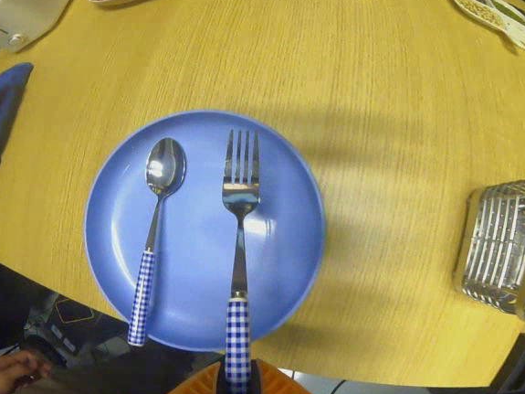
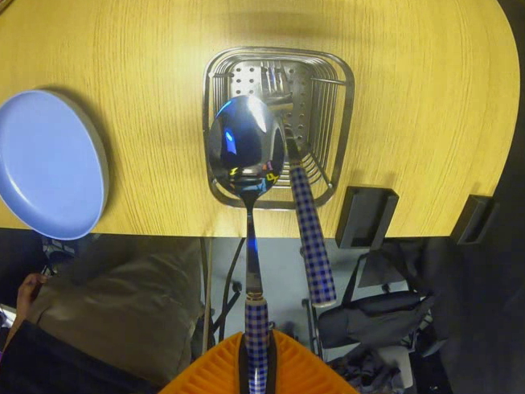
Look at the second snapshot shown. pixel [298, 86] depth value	22 centimeters
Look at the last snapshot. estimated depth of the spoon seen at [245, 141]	15 centimeters
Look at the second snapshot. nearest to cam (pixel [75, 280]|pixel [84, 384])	pixel [84, 384]
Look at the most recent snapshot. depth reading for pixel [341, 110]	23 centimeters
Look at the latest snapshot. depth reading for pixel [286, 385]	7 centimeters
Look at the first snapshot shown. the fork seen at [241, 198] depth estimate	20 centimeters
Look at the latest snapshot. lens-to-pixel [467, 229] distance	29 centimeters
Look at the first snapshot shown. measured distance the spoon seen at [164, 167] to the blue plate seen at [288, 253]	13 centimeters
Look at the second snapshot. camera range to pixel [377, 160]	26 centimeters
